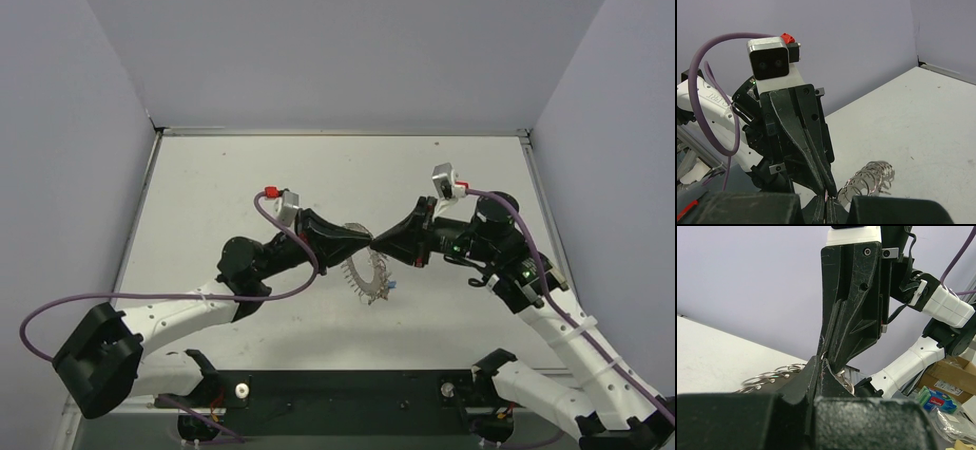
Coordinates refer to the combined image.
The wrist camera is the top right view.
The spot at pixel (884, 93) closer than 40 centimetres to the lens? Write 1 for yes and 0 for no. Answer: 0
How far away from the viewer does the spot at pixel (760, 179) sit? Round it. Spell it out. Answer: Fifty centimetres.
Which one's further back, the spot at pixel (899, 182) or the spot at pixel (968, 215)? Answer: The spot at pixel (899, 182).
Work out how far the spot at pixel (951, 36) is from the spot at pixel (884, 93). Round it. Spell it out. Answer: Thirty-two centimetres.
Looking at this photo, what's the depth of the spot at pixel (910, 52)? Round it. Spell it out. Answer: Eighty-six centimetres.
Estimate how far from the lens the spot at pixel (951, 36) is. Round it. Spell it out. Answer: Sixty-eight centimetres.
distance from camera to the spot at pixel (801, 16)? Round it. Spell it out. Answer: Sixty-five centimetres.
